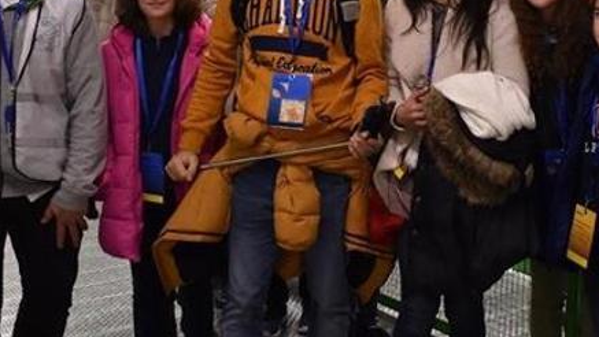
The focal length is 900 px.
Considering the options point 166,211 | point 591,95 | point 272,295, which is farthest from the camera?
point 272,295

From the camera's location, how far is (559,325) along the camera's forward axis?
237 cm

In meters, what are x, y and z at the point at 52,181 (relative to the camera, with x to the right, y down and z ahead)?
(-0.61, 0.03, 2.30)

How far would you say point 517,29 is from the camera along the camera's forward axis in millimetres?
2177

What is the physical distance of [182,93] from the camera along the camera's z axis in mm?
2456

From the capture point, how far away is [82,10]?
7.69 ft

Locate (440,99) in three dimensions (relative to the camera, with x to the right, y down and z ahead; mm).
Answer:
(332, -162, 2092)

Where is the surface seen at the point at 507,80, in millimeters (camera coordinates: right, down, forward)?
(499, -211, 2114)

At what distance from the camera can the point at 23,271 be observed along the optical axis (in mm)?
2479

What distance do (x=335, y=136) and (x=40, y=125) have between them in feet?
2.36

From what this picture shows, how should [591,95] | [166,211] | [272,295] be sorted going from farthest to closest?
[272,295]
[166,211]
[591,95]

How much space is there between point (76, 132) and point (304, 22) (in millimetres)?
641

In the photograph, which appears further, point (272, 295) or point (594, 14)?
point (272, 295)

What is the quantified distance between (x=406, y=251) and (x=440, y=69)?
0.46 m

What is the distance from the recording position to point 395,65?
7.49 ft

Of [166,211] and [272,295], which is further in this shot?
[272,295]

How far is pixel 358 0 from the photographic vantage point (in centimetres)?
221

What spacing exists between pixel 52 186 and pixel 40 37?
374 mm

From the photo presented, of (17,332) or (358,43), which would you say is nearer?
(358,43)

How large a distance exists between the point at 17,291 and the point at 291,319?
1.19m

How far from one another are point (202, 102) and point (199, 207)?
0.89 ft

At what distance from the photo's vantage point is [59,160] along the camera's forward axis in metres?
2.30

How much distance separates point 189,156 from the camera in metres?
2.37
